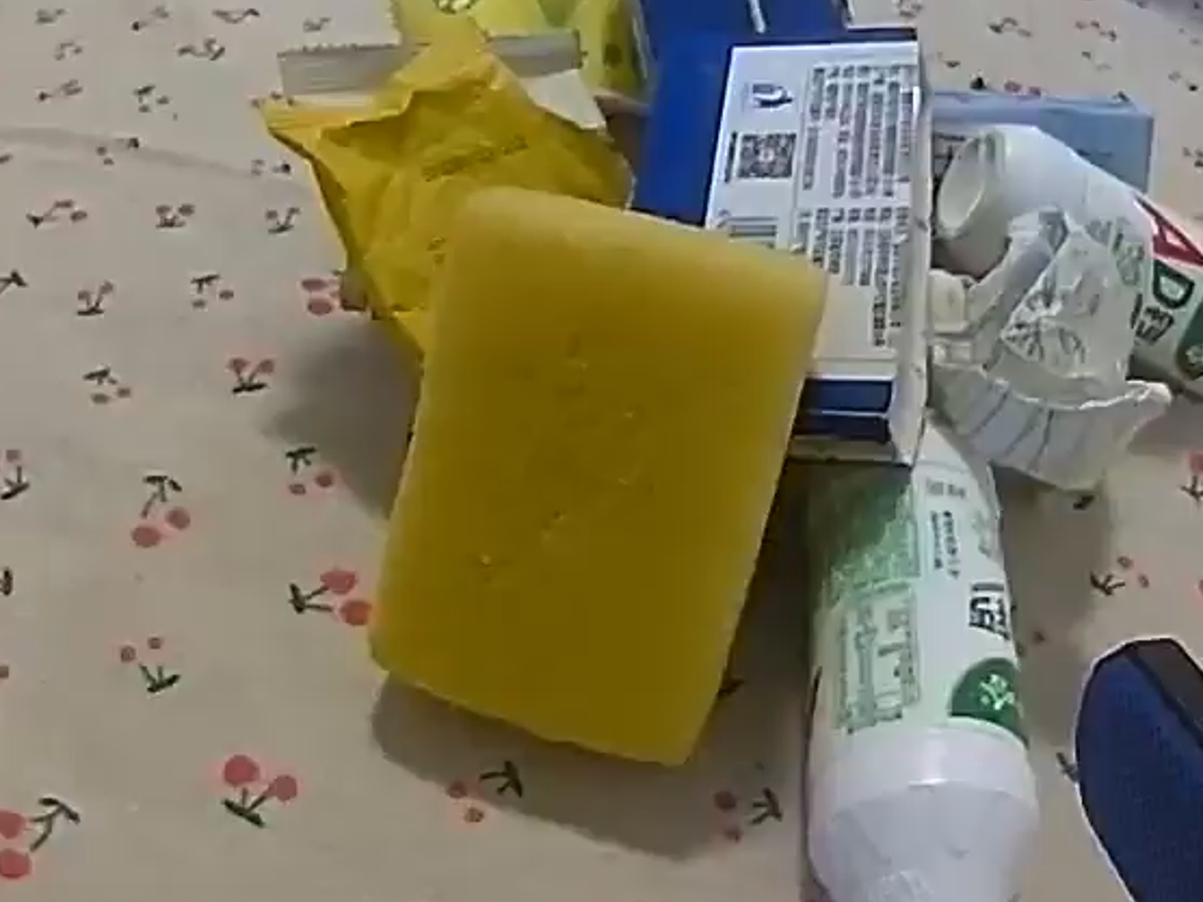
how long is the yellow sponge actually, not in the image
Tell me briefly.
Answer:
The real-world length of the yellow sponge comes to approximately 9 cm.
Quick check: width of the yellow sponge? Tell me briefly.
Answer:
The yellow sponge measures 6 cm across.
